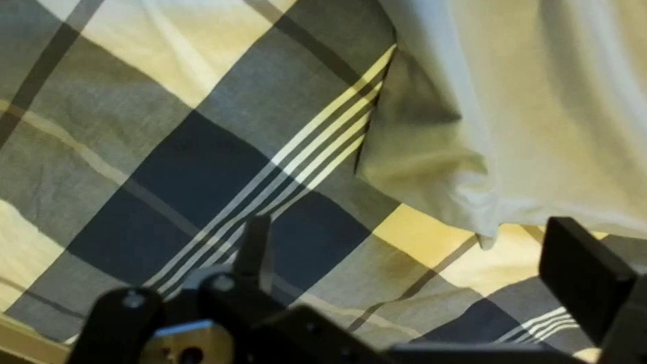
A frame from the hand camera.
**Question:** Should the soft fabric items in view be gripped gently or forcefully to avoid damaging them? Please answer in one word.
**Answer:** Gently

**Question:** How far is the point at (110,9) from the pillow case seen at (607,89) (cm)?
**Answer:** About 29.3 cm.

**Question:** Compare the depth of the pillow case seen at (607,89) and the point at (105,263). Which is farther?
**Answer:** The point at (105,263).

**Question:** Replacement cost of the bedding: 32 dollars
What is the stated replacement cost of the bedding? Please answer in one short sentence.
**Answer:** The stated replacement cost of the bedding is 32 dollars.

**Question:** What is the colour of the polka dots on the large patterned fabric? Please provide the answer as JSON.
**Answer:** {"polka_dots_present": false, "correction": "The large patterned fabric has a plaid design with stripes, not polka dots."}

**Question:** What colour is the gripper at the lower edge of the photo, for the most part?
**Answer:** Mostly black

